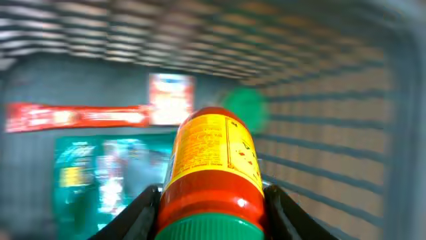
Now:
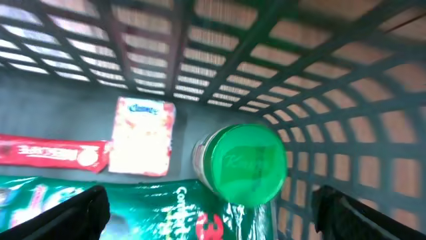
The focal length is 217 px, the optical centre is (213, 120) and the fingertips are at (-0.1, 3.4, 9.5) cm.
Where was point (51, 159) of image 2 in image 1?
[108, 120]
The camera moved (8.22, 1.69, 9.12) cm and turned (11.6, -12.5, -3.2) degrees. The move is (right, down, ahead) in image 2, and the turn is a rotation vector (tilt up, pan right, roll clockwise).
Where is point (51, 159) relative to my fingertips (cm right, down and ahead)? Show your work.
Same point in image 1: (108, 120)
Lens distortion: small
Corrected for the turn = (108, 120) rotated by (-11.6, 12.5, 3.2) degrees = (159, 159)
Shift in x = 159 - 51 = 108 px
Pixels from centre = 159 - 213 = -54 px
Depth = (focal length * move right - pixels from centre * move ahead) / shift = (217 * 8.22 - (-54) * 9.12) / 108 = (1783.74 - (-492.48)) / 108 = 2276.22 / 108 = 21.1 cm
Right of the camera ~ -16.0 cm
Down from the camera ~ 3.8 cm
Offset = (right, down, depth) - fingertips = (-16.0, 3.8, 21.1) - (-0.1, 3.4, 9.5) = (-15.9, 0.4, 11.6) cm
Between the fingers? no
